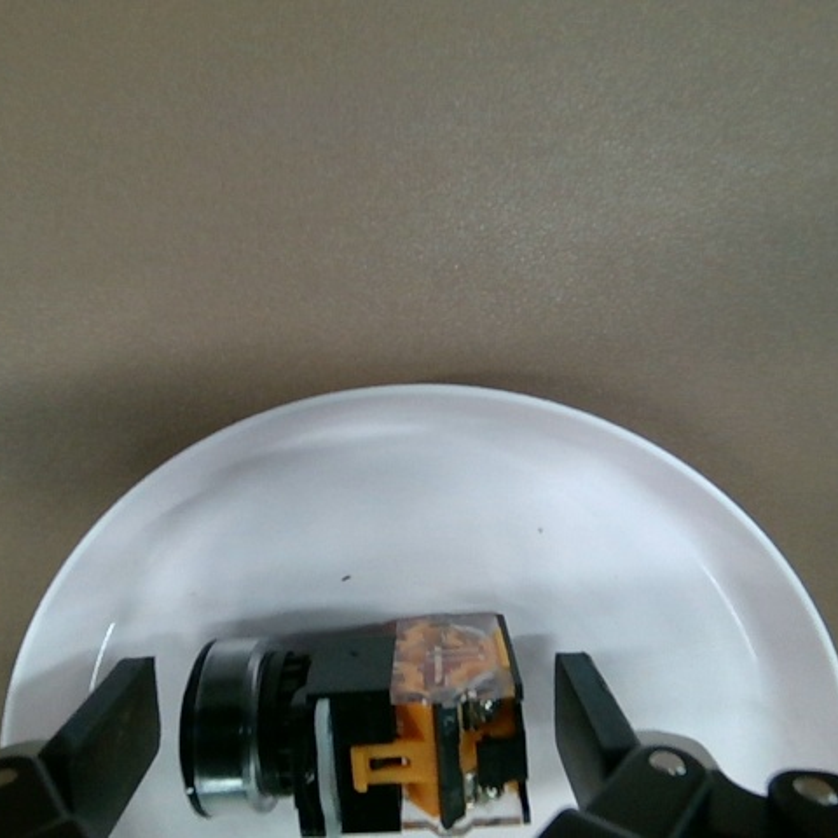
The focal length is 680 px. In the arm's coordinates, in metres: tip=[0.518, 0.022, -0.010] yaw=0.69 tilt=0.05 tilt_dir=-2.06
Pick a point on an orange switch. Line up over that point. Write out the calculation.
Orange switch: pixel (381, 723)
Going straight down, the gripper lands at: (355, 667)
Offset right in the image ≈ 0.008 m
Offset up in the image ≈ 0.008 m, after correcting for the viewing angle (in raw pixels, the point is below the landing spot)
Image right, in the arm's axes = (cos(yaw), sin(yaw)) = (cos(0.69), sin(0.69)) = (0.771, 0.637)
Image up, in the arm's axes = (-sin(yaw), cos(yaw)) = (-0.637, 0.771)
Move = offset right · image right + offset up · image up = 0.008 · (0.771, 0.637) + 0.008 · (-0.637, 0.771) = (0.001, 0.011) m
New position = tip + move = (0.518, 0.022) + (0.001, 0.011) = (0.519, 0.033) m
Distance to move = √(0.001² + 0.011²) = 0.011 m
Lined up before moving (within 0.02 m)? 0.011 < 0.02, so yes
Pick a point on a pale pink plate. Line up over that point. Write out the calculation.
Pale pink plate: pixel (432, 491)
Going straight down, the gripper lands at: (355, 667)
Offset right in the image ≈ 0.018 m
Offset up in the image ≈ 0.046 m
Image right, in the arm's axes = (cos(yaw), sin(yaw)) = (cos(0.69), sin(0.69)) = (0.771, 0.637)
Image up, in the arm's axes = (-sin(yaw), cos(yaw)) = (-0.637, 0.771)
Move = offset right · image right + offset up · image up = 0.018 · (0.771, 0.637) + 0.046 · (-0.637, 0.771) = (-0.015, 0.047) m
New position = tip + move = (0.518, 0.022) + (-0.015, 0.047) = (0.503, 0.069) m
Distance to move = √((-0.015)² + 0.047²) = 0.049 m
Lined up before moving (within 0.02 m)? 0.049 ≥ 0.02, so no
